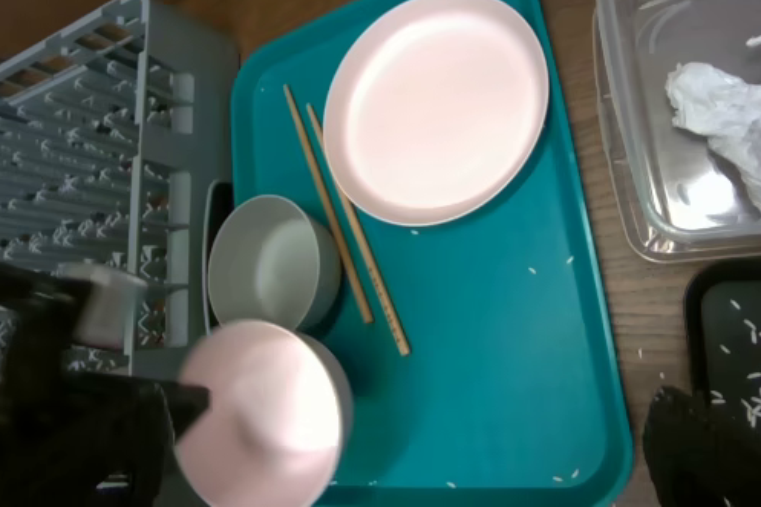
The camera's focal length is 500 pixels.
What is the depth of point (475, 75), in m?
0.381
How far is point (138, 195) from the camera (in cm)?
40.0
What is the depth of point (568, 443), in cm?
31.5
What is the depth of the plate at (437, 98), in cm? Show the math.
Actual size ≈ 18.5 cm
Edges: (361, 207), (510, 8)
Size in pixels = √((510 − 361)² + (207 − 8)²) = 249 px
Distance = focal length × actual size ÷ size in pixels = 500 × 18.5 ÷ 249 = 37.1 cm
